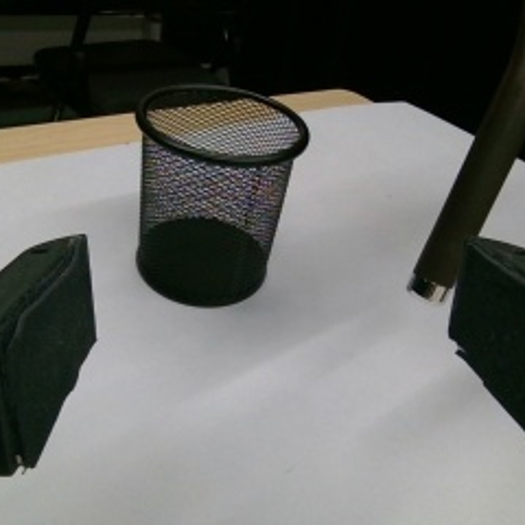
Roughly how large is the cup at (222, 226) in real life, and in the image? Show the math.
Real size ~ 12.8 cm
Edges: (222, 86), (222, 305)
Size in the image = 305 - 86 = 219 px
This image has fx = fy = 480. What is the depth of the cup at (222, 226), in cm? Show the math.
Depth = focal length * real size / size in the image = 480 * 12.8 / 219 = 28.1 cm
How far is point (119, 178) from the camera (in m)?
0.367
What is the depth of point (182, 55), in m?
1.280
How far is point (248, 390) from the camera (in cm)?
23.8
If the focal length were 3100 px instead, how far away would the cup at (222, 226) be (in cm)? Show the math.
Depth = focal length * real size / size in the image = 3100 * 12.8 / 219 = 181.2 cm
